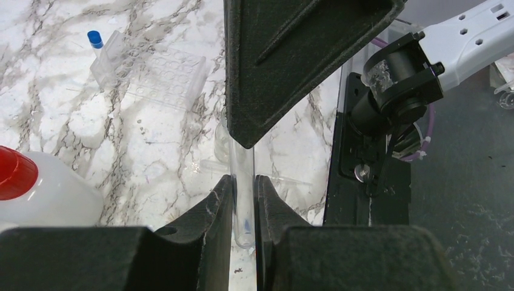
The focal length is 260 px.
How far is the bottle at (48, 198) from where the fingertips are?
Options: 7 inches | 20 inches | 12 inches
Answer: 7 inches
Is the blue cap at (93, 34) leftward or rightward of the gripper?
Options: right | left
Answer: left
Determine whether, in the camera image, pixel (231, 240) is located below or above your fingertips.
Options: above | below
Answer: below
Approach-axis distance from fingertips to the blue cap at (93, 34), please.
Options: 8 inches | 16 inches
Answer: 8 inches
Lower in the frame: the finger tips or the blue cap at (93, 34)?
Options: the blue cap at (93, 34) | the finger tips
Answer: the finger tips
